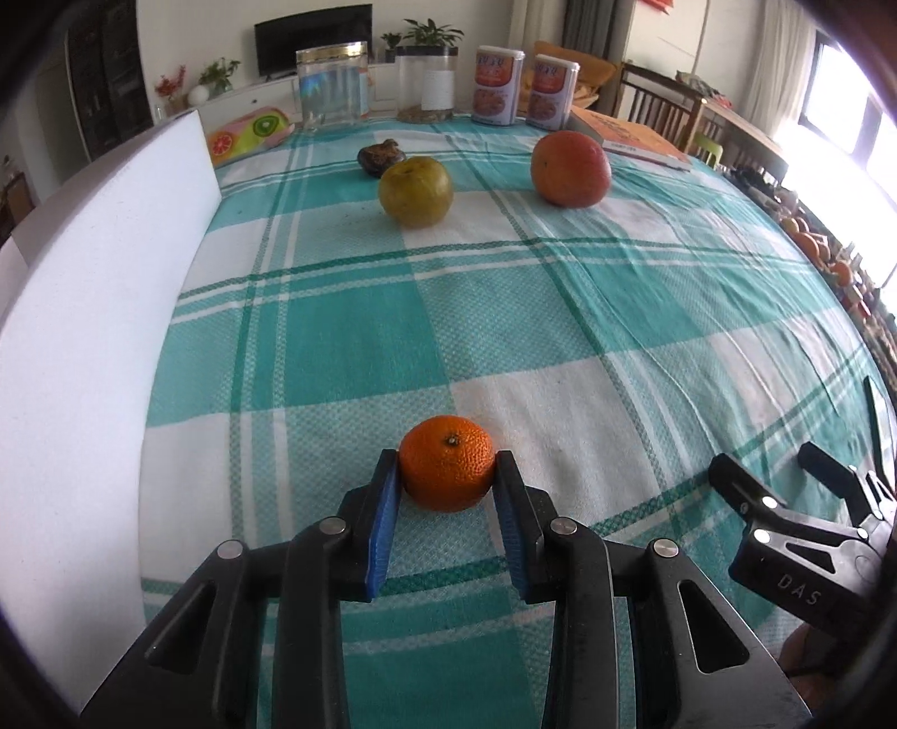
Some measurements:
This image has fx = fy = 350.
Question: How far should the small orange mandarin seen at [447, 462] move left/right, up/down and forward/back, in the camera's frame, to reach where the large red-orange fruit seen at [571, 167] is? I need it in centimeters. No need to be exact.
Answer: Right 10 centimeters, up 18 centimeters and forward 11 centimeters

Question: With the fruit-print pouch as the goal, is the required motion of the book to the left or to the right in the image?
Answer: Left

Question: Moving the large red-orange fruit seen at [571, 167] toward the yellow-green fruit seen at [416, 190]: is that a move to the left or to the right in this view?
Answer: Left

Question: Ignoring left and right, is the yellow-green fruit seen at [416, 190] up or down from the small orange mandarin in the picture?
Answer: Up

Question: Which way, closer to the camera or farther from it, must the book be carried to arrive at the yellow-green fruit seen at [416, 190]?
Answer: Closer

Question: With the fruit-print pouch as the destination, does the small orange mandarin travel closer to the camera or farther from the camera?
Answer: Farther

